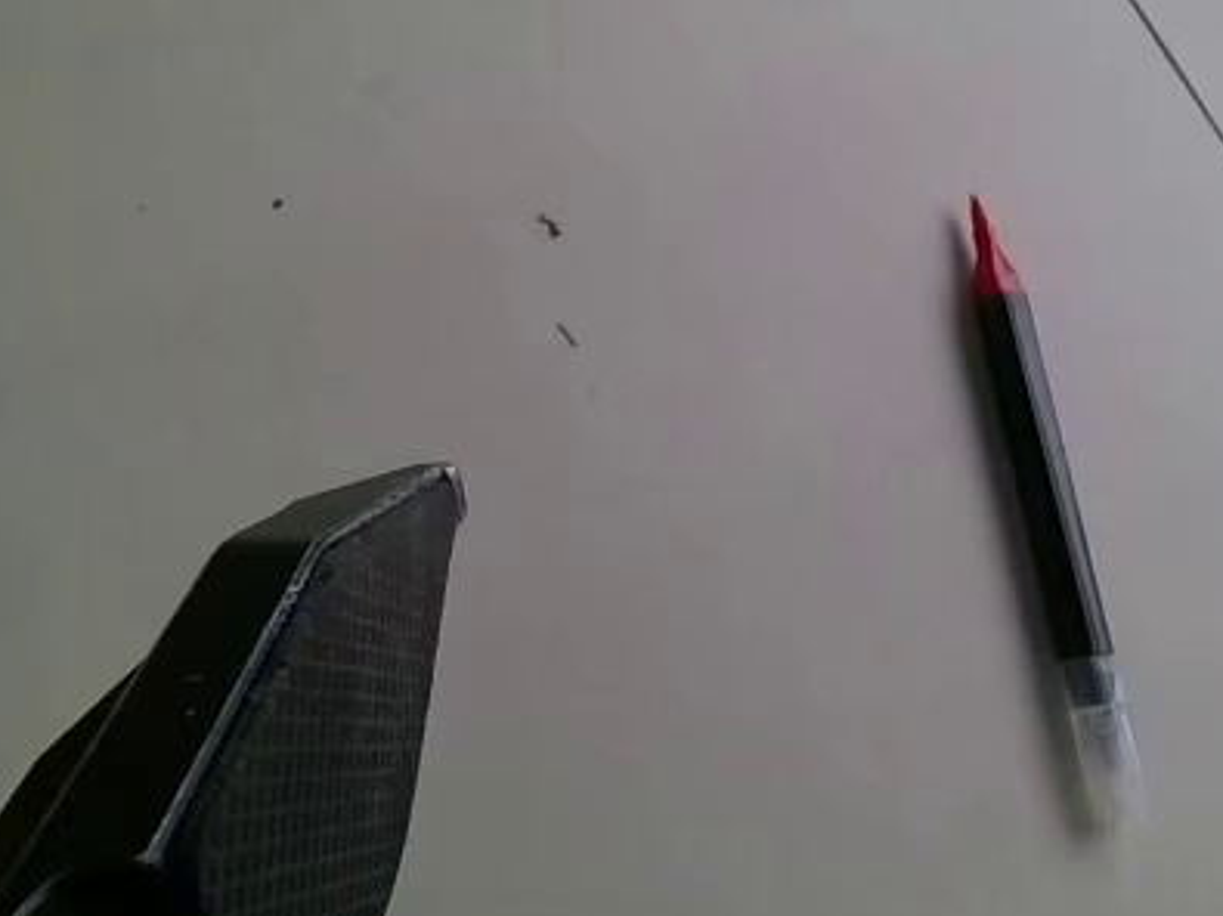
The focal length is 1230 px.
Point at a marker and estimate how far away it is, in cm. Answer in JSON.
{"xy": [1100, 719], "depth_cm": 24.4}
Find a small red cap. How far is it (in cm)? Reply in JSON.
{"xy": [998, 276], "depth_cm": 26.6}
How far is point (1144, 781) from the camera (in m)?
0.244
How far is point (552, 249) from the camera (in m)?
0.249
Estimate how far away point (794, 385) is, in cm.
25.7
